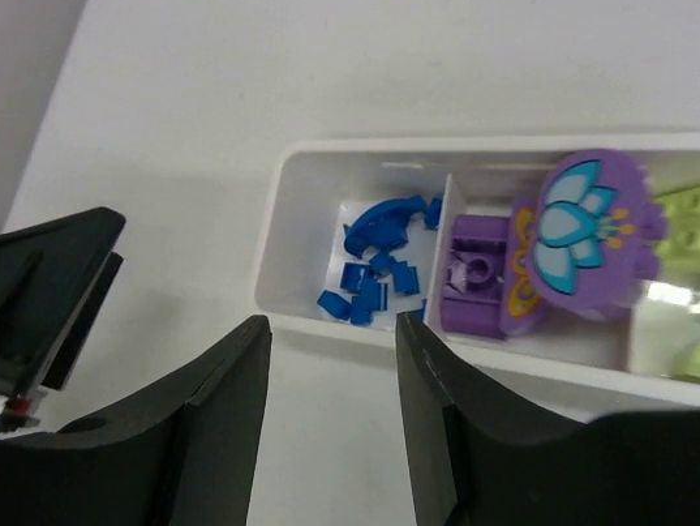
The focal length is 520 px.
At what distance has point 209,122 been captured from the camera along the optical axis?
0.395 m

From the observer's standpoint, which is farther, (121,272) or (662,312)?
(121,272)

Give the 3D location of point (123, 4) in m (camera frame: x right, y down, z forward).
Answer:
(-0.216, -0.246, 0.484)

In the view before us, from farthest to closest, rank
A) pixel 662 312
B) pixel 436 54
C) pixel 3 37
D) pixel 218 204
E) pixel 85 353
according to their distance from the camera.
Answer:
pixel 3 37 → pixel 85 353 → pixel 218 204 → pixel 436 54 → pixel 662 312

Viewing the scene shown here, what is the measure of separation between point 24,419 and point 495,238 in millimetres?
221

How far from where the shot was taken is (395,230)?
0.907ft

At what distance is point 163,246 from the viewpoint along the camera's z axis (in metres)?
0.386

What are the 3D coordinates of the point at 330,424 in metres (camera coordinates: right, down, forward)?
(-0.011, 0.092, 0.295)

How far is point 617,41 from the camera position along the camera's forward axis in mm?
273

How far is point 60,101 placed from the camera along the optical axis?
1.618 ft

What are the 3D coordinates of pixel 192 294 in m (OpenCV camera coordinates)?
(-0.111, 0.022, 0.362)

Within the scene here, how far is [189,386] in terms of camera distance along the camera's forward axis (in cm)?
9.3

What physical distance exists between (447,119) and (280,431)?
8.29 inches

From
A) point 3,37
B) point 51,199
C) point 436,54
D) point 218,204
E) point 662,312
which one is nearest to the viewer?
point 662,312

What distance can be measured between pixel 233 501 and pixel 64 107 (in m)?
0.495

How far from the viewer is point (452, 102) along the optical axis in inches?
12.09

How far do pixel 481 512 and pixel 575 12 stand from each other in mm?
305

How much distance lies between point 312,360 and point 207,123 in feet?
0.676

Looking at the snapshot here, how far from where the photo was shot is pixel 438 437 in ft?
0.284

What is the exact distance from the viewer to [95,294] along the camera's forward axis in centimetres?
27.4

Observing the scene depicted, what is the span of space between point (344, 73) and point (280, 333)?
0.585 ft

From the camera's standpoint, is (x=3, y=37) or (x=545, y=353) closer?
(x=545, y=353)
